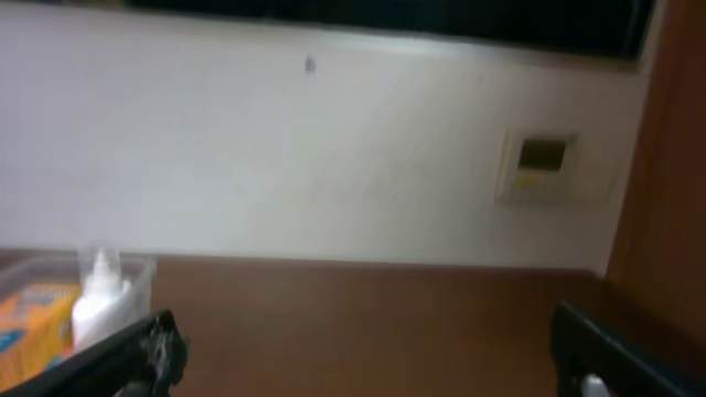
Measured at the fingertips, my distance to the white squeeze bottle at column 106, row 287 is 32.3 centimetres.
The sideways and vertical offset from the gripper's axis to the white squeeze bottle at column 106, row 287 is 22.4 centimetres to the left and 13.9 centimetres down.
